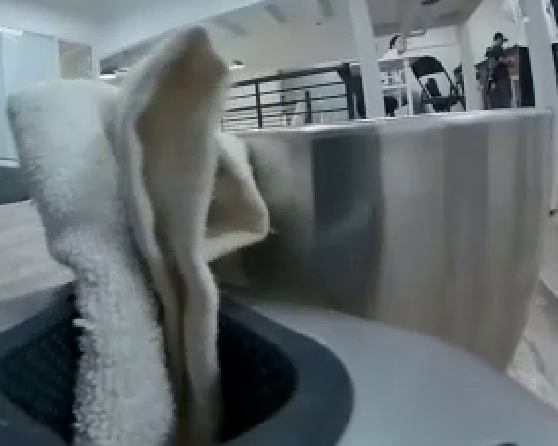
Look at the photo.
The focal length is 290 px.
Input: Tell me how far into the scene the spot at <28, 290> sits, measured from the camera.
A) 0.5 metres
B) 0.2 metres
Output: A
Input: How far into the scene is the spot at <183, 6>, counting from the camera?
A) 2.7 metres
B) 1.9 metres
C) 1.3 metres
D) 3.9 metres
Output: D
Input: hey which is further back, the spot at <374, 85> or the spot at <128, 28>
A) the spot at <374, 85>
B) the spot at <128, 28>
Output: B
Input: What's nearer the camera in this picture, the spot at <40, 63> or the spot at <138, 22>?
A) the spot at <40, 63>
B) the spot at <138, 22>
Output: A
